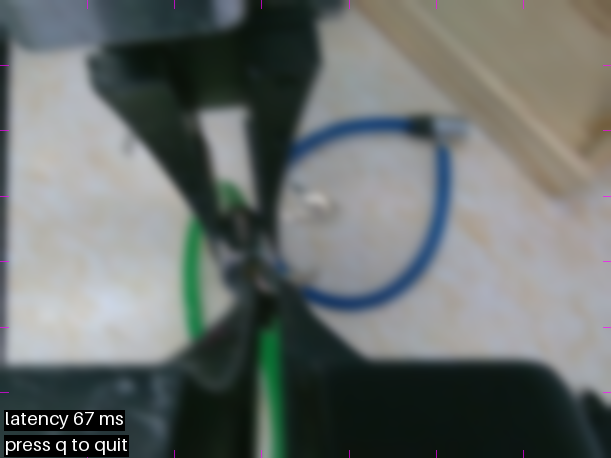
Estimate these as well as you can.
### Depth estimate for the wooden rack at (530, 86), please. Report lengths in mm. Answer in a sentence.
The depth is 484 mm.

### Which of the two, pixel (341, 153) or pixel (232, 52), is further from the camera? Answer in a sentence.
Pixel (341, 153) is farther.

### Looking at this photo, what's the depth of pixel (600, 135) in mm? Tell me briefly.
Close to 454 mm.

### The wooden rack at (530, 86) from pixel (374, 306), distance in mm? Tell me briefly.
Around 318 mm, point to point.

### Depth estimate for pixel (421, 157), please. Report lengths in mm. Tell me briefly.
Somewhere near 445 mm.

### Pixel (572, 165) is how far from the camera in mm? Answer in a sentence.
The camera is 409 mm from pixel (572, 165).

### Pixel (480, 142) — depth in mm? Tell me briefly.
Close to 461 mm.

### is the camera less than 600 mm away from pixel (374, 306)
yes

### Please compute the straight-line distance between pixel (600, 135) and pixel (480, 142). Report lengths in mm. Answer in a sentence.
It's about 125 mm.

